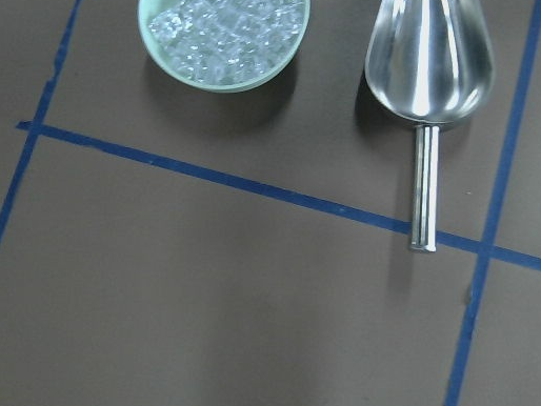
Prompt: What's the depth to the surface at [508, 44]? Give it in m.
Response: About 0.403 meters.

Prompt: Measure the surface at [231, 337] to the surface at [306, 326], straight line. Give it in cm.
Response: About 6.3 centimeters.

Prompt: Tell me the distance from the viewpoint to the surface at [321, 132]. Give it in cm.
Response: About 41.3 centimeters.

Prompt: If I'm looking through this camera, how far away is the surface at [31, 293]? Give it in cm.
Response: About 42.7 centimeters.

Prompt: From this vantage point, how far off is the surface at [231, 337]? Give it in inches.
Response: About 15.9 inches.

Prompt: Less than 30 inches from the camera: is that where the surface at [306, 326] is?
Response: Yes.

